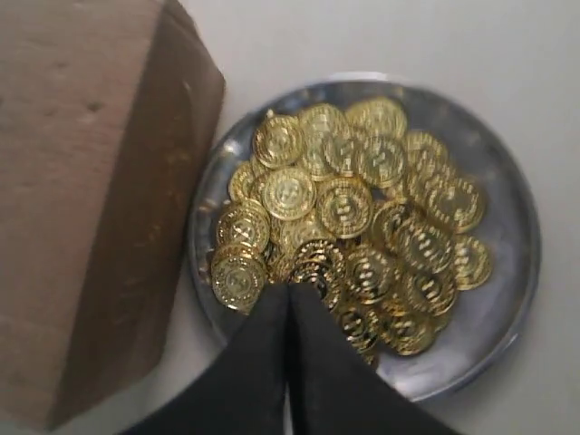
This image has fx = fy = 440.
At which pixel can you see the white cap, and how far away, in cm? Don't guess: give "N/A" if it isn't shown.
N/A
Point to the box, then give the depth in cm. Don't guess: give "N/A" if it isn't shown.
(82,200), 18.7 cm
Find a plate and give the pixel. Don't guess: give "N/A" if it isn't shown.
(508,272)
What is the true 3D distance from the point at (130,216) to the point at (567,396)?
about 25.0 cm
